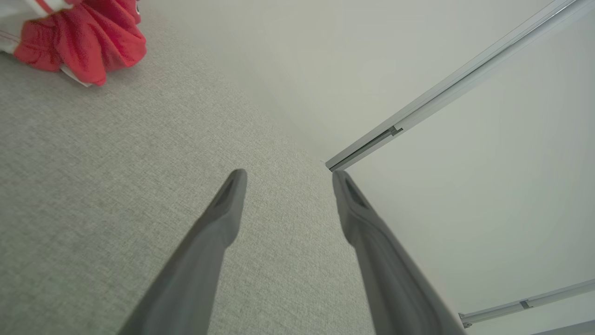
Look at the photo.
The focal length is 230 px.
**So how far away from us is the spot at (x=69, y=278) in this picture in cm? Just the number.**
11.8

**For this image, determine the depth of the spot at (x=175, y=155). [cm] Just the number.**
20.7

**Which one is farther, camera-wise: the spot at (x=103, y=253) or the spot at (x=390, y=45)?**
spot at (x=390, y=45)

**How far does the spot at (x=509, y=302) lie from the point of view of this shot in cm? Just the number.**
97.1

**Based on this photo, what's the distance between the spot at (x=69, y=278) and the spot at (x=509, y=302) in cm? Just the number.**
150.7

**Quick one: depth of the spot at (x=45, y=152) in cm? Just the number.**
13.9

